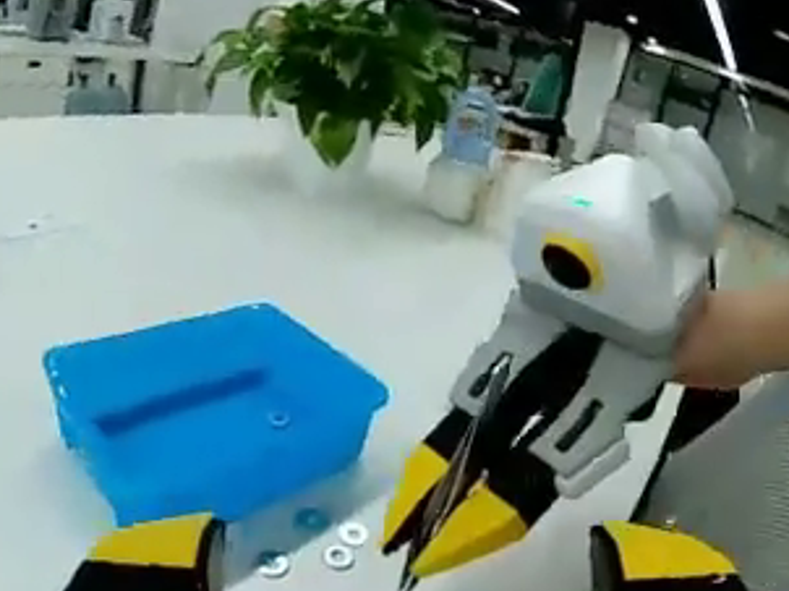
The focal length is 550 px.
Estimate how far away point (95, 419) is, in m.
0.273
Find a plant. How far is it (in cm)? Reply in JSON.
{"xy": [340, 61], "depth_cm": 68.4}
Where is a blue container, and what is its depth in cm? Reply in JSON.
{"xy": [218, 414], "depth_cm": 31.9}
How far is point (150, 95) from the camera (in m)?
3.012
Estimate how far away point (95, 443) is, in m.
0.205
